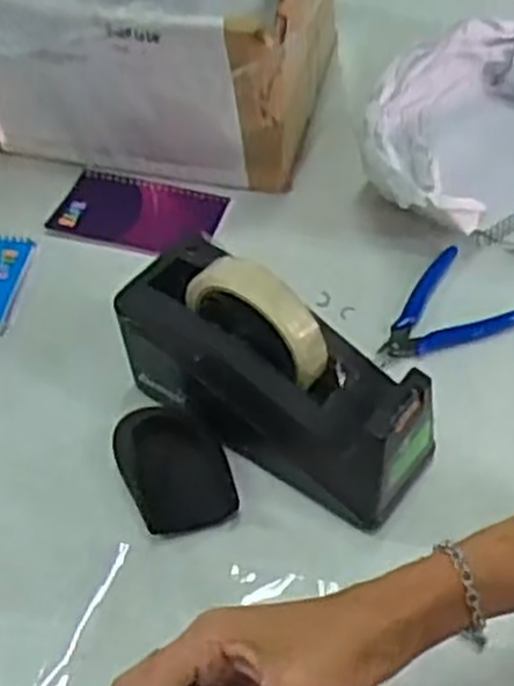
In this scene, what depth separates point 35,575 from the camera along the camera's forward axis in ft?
1.793

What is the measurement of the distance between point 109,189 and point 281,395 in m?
0.315

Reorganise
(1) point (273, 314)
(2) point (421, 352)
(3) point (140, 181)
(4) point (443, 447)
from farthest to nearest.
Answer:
(3) point (140, 181), (2) point (421, 352), (4) point (443, 447), (1) point (273, 314)

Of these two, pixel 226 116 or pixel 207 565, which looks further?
pixel 226 116

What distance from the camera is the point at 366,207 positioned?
0.748m

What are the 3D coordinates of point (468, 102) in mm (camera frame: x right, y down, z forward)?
(186, -209, 788)

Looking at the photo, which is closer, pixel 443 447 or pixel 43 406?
pixel 443 447

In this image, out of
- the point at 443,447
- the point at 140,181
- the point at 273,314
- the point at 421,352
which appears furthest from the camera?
the point at 140,181

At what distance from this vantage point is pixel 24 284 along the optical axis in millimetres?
698

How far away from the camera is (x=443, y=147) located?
2.489ft

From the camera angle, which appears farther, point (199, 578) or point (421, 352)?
point (421, 352)

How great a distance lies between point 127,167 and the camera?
2.551 feet

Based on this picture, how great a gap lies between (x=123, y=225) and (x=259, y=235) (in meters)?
0.115

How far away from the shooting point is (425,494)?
55.1 cm

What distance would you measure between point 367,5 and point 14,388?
54.0cm

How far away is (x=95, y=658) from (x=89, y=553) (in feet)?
0.230

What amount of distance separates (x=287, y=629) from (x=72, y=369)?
33.9 centimetres

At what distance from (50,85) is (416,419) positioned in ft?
1.303

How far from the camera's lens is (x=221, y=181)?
0.766 meters

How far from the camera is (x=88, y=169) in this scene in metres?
0.784

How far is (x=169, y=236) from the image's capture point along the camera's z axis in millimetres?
722

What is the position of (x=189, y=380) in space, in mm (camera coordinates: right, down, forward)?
(-43, 25, 563)

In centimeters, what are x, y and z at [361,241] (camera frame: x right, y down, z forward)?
(8.5, -8.0, 71.3)
